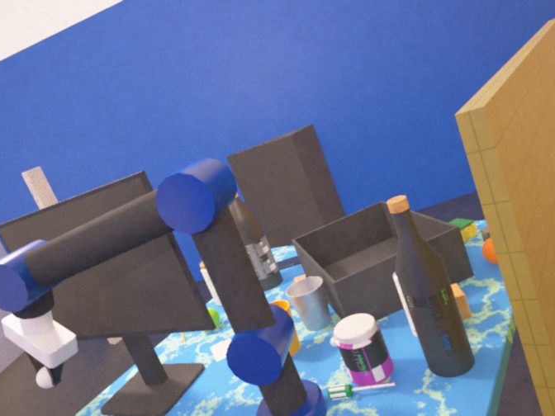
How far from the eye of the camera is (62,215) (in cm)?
93.5

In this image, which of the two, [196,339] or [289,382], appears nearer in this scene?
[289,382]

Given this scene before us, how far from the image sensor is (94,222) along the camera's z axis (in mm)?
702

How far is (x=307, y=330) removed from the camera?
103.0 centimetres

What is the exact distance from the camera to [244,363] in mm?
694

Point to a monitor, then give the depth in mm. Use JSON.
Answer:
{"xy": [124, 295], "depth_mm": 943}

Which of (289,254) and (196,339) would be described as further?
(289,254)

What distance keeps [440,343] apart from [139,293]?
0.582 meters

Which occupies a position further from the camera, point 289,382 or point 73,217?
point 73,217

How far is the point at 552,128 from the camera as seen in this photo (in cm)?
58.0

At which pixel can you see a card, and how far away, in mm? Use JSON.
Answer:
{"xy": [220, 349], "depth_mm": 1098}

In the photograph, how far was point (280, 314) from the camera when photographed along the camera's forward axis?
74.3cm

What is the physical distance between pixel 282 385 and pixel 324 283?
363 millimetres

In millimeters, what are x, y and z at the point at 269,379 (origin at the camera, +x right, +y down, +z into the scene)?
(-12, 266, 692)

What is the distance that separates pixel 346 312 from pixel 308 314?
0.311ft

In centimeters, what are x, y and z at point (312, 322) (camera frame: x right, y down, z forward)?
(7.9, 25.8, 100.5)

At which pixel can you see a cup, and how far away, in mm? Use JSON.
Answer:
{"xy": [310, 302], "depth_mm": 986}

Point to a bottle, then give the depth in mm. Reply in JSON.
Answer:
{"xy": [256, 244], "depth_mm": 1309}

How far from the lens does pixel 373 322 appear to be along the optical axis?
0.766 metres

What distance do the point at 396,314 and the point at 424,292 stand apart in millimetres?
287

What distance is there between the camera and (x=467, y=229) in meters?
1.156
